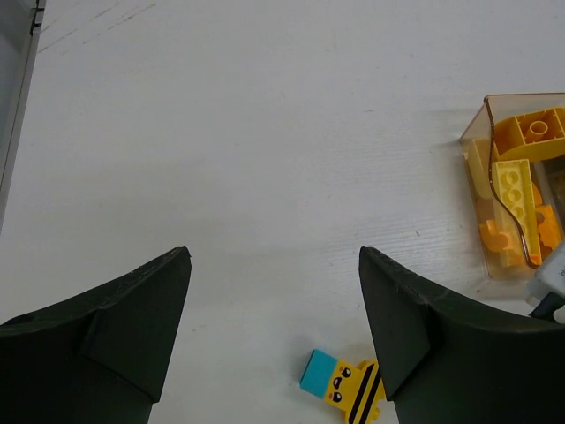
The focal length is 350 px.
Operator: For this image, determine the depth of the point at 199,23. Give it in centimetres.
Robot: 44.3 cm
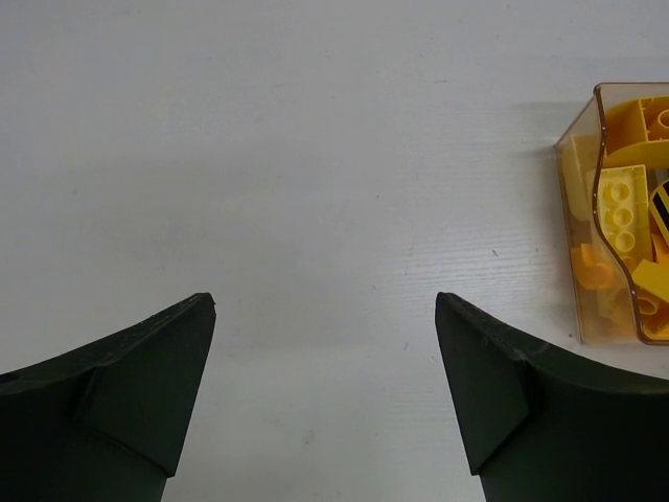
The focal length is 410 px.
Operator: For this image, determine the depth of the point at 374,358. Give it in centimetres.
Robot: 27.3 cm
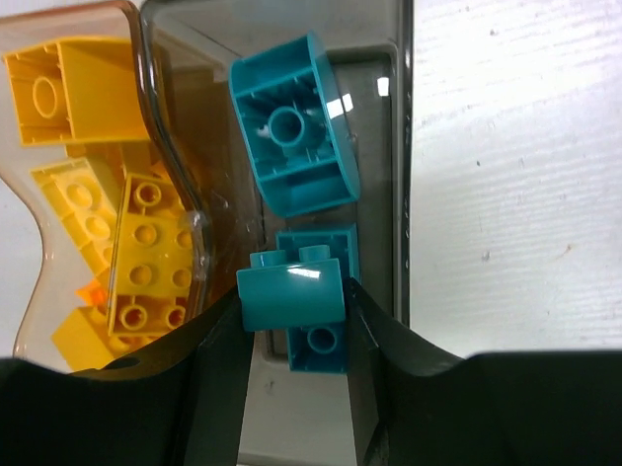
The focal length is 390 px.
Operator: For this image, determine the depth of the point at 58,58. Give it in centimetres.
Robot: 12.8 cm
